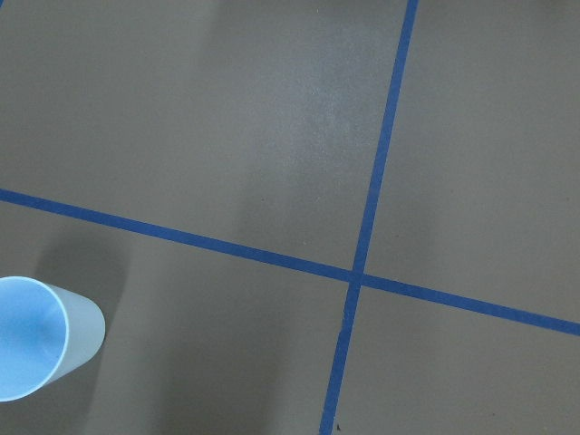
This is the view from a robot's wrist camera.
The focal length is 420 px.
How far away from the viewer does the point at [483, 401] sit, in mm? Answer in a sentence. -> The depth at the point at [483, 401] is 337 millimeters.
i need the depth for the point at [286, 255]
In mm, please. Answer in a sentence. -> The distance from the camera to the point at [286, 255] is 360 millimeters.
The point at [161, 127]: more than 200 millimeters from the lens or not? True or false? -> true
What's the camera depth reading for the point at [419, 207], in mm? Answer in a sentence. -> The point at [419, 207] lies at roughly 370 millimeters from the camera.
